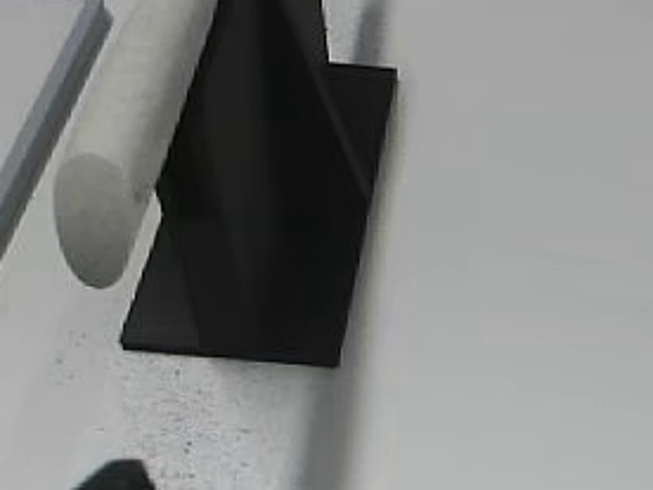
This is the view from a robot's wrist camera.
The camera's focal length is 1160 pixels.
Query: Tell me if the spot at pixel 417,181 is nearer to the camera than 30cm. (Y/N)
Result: N
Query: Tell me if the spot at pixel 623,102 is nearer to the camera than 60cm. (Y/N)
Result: Y
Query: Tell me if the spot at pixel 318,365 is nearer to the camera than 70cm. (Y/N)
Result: Y
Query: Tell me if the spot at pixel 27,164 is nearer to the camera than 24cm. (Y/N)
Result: N
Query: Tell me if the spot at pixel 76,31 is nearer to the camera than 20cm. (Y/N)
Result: N
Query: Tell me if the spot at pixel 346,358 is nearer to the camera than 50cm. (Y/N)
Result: Y
